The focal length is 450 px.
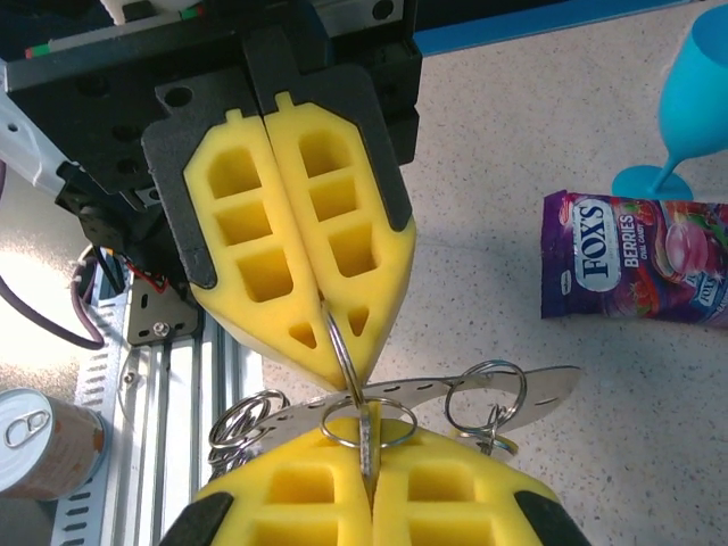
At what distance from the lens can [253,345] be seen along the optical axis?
3.95 inches

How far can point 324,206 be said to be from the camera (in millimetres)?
101

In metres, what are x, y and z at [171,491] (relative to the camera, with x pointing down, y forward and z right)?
(0.171, 0.351, -0.155)

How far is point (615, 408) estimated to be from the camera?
1.145 ft

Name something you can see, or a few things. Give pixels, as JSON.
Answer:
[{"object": "keyring", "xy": [522, 395]}]

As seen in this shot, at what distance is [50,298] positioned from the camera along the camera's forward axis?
1.504ft

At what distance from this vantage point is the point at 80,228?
503 mm

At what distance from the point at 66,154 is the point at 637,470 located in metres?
0.392

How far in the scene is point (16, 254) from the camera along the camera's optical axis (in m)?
0.494

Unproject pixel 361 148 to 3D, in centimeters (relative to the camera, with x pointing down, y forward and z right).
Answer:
(-2.9, 10.0, -0.1)

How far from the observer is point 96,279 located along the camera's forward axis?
18.17 inches

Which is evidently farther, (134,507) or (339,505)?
(134,507)

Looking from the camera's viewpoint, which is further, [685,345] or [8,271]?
[8,271]

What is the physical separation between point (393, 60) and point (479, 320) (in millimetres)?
301

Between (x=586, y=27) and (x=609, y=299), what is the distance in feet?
1.378

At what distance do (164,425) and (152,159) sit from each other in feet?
1.131

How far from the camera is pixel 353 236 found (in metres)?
0.100
